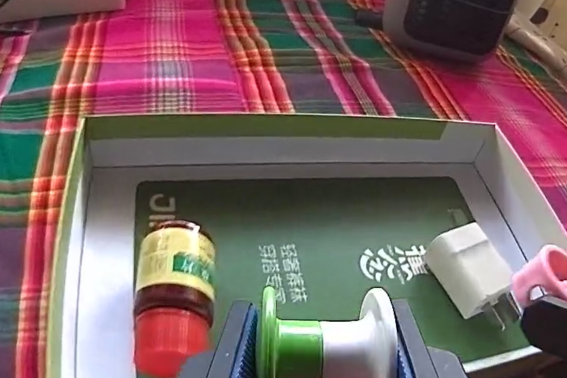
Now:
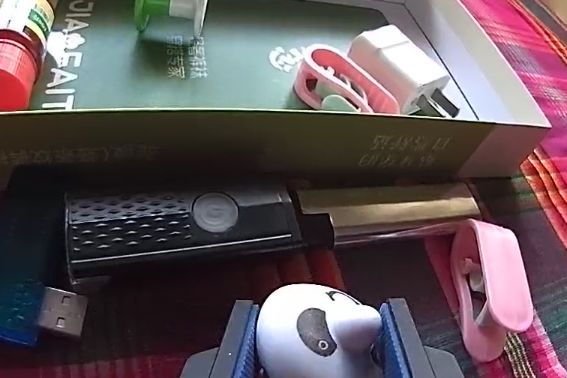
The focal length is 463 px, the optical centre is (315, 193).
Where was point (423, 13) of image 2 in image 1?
[493, 177]
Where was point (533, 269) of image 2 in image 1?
out of view
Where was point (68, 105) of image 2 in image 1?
hidden
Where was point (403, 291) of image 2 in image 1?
out of view
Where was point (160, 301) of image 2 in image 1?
out of view
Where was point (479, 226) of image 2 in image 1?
out of view
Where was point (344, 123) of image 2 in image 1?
out of view
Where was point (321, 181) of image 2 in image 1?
out of view
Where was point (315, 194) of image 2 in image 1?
out of view
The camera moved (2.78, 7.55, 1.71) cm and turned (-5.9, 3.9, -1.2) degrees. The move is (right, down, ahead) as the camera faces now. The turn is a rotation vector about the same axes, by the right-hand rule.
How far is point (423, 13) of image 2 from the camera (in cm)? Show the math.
In image 1: (493, 177)
Lens distortion: too large to triangulate
Depth ≈ 26.4 cm
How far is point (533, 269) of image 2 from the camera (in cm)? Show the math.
In image 1: out of view, so can't triangulate
Depth ≈ 17.7 cm
